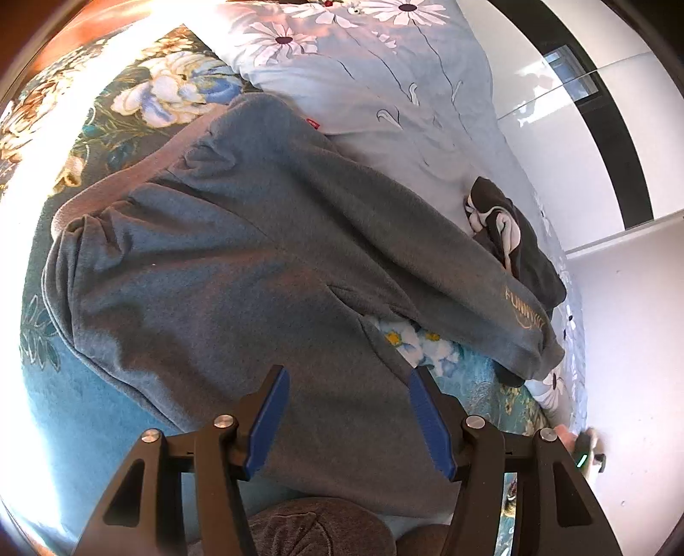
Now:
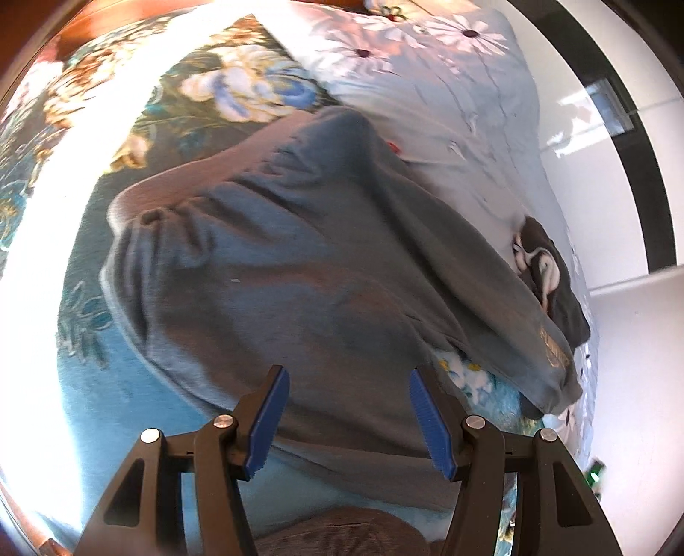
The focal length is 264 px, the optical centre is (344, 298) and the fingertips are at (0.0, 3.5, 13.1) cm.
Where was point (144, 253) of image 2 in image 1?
[68, 256]
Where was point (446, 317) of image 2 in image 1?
[386, 285]
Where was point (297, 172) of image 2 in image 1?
[212, 162]
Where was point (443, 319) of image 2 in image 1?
[382, 288]
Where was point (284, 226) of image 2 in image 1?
[200, 216]
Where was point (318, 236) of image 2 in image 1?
[236, 220]
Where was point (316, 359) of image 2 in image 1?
[239, 338]
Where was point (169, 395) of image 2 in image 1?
[109, 389]
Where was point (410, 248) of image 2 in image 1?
[338, 220]
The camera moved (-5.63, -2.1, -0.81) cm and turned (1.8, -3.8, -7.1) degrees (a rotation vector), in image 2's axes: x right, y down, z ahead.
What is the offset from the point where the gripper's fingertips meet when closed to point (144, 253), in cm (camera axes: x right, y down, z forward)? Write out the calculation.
In image 1: (68, 256)
Lens distortion: too large to triangulate
Depth ≈ 14.4 cm
Right of the camera ≈ -14.0 cm
Down from the camera ≈ -3.2 cm
Offset = (right, down, depth) − fingertips = (-14.0, -3.2, 14.4) − (0.0, 3.5, 13.1) = (-14.0, -6.7, 1.3) cm
Between the fingers? no
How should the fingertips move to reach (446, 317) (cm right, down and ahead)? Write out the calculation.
In image 1: (386, 285)
Lens distortion: too large to triangulate
Depth ≈ 31.4 cm
Right of the camera ≈ 12.8 cm
Down from the camera ≈ 2.4 cm
Offset = (right, down, depth) − fingertips = (12.8, 2.4, 31.4) − (0.0, 3.5, 13.1) = (12.8, -1.1, 18.3) cm
Between the fingers? no
